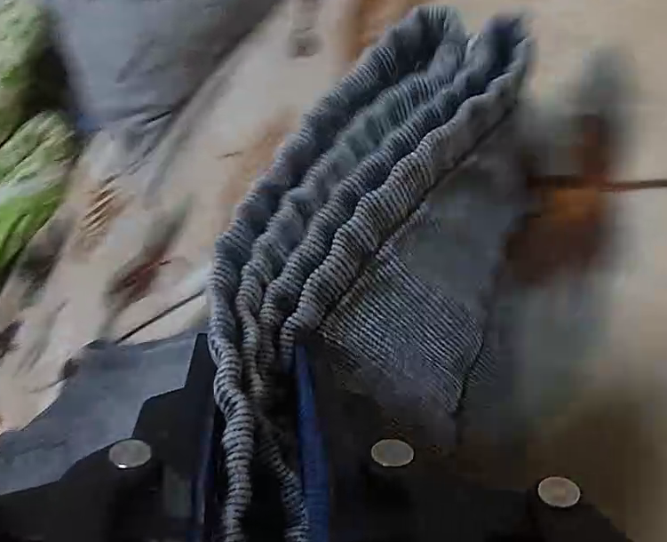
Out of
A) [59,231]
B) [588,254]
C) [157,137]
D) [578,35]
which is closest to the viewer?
[588,254]

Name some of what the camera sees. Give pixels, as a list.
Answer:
- jeans (368,201)

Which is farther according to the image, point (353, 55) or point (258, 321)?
point (353, 55)

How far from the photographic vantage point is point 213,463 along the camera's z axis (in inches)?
3.20

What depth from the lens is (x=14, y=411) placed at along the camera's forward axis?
555mm

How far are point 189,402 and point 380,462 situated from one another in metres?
0.035

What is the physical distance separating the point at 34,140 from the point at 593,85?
32.03 inches

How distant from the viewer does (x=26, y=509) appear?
6.5cm

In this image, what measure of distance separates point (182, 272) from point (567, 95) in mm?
302

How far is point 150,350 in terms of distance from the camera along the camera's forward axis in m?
0.359

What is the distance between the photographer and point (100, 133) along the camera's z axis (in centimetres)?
76.5

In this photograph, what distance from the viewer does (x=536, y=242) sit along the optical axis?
0.195 meters

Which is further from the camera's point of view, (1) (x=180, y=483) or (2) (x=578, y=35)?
(2) (x=578, y=35)

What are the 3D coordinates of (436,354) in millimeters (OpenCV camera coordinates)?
(25, 20, 129)

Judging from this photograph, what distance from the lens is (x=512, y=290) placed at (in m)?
0.194

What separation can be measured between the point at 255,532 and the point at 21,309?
2.663 ft

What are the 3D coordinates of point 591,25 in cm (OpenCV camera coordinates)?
(11.9, -10.4, 20.7)

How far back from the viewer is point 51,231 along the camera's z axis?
30.26 inches
